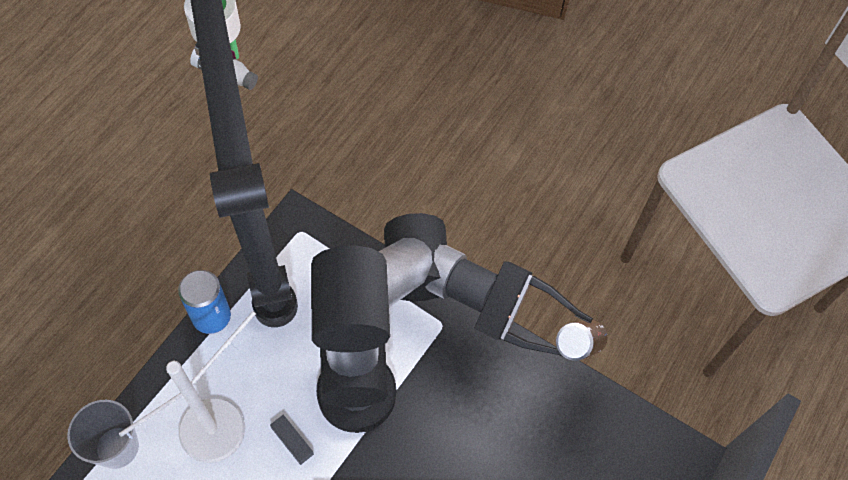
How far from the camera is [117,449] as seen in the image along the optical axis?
1.386 meters

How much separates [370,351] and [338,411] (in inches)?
9.73

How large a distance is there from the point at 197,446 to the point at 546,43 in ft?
6.254

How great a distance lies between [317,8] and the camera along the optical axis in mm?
3030

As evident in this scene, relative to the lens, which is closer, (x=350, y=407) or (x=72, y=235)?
(x=350, y=407)

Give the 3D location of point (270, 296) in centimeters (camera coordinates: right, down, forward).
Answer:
(-24.7, 9.1, 153.4)

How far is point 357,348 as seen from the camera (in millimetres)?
1231

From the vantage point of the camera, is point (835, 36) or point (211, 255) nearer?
point (835, 36)

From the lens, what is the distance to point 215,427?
4.960ft

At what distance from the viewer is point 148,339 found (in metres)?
2.507

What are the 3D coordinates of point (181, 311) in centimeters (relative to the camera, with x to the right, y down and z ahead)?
(-64.8, 19.1, 254.5)

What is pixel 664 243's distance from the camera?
2.677 m

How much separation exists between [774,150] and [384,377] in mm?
1318

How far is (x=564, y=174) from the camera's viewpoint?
2.772 metres

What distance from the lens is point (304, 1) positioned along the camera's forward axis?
304.2 centimetres

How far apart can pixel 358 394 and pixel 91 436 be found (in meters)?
0.387

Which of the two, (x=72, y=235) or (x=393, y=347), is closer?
(x=393, y=347)

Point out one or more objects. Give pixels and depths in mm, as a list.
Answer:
- block [291,439]: 1514 mm
